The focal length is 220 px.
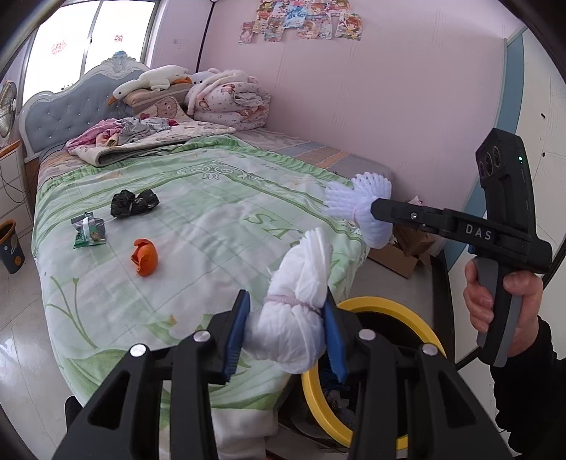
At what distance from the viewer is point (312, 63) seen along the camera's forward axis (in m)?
1.411

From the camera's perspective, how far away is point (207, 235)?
399 millimetres

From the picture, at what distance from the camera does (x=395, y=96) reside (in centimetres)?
121.7

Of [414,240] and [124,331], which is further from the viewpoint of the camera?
[414,240]

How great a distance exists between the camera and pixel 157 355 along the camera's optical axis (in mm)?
66

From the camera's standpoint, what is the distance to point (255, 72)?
1.690m

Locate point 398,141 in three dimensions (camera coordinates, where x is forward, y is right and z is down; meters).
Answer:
(1.354, 0.849, -0.664)

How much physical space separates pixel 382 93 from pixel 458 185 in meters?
0.875

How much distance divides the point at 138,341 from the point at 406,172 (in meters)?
1.738

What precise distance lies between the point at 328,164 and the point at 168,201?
34.94 inches

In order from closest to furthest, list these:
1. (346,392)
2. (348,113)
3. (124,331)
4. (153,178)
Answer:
(124,331) → (346,392) → (153,178) → (348,113)

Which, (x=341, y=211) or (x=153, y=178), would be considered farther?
(x=153, y=178)

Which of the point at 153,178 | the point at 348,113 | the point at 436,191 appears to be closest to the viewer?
the point at 153,178

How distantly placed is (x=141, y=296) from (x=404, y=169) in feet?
5.567

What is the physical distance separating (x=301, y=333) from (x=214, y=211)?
17.06 inches

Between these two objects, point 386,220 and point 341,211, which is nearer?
point 386,220

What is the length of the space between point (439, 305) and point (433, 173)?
0.930 metres

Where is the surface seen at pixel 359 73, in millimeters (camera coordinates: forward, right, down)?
(1273, 578, -1204)

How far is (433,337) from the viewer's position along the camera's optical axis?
298mm

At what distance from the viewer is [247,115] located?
153.6 cm

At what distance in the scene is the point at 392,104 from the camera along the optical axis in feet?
4.130

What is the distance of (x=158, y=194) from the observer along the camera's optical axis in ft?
1.654

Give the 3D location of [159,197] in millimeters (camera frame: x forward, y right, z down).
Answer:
(493, -318, -87)
